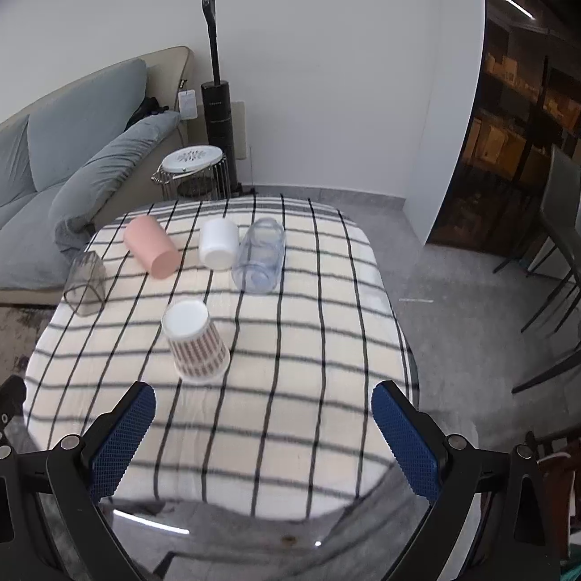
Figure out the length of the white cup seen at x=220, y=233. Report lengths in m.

roughly 0.09 m

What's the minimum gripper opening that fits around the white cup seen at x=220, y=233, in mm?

roughly 62 mm

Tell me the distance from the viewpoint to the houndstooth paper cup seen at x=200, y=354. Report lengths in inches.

roughly 11 in

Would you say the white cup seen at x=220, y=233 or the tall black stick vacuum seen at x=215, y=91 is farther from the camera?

the tall black stick vacuum

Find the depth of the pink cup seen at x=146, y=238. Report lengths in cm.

roughly 41 cm

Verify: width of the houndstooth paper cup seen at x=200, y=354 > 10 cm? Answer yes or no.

no

